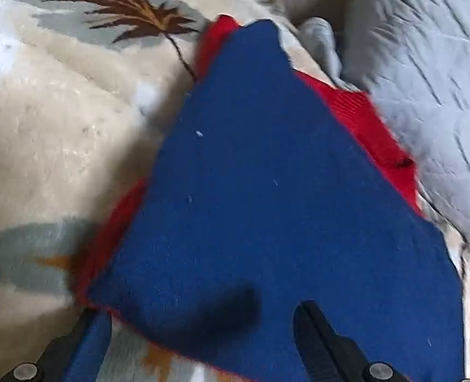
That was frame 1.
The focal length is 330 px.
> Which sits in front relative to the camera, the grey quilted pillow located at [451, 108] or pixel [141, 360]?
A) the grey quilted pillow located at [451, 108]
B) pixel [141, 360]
B
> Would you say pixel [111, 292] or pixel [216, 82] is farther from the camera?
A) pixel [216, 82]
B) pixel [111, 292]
A
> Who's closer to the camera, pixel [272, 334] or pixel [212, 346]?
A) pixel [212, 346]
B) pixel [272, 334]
A
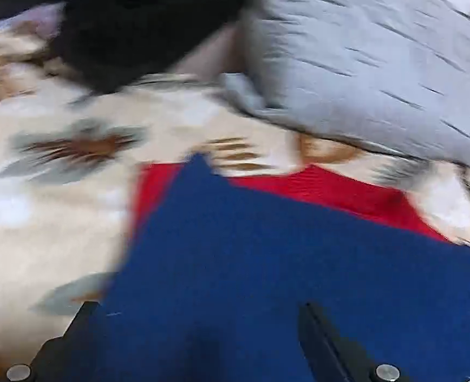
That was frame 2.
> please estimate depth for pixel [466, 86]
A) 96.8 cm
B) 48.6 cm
B
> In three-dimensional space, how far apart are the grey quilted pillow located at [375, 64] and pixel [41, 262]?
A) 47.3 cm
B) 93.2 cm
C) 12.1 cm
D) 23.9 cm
A
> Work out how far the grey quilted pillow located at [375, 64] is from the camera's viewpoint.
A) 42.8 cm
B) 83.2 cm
A
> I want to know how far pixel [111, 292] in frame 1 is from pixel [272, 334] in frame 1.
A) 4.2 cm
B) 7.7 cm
B
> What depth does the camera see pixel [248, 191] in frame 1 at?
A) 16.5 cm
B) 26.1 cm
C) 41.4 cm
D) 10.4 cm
A
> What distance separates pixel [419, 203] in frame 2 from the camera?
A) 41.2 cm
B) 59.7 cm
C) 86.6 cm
A
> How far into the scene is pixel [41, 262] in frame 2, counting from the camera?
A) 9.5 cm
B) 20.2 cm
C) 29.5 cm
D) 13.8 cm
B
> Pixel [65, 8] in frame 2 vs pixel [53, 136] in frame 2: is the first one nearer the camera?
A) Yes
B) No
B
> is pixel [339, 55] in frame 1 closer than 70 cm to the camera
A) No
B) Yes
B
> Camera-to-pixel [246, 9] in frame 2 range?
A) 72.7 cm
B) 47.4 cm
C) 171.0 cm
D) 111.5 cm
B
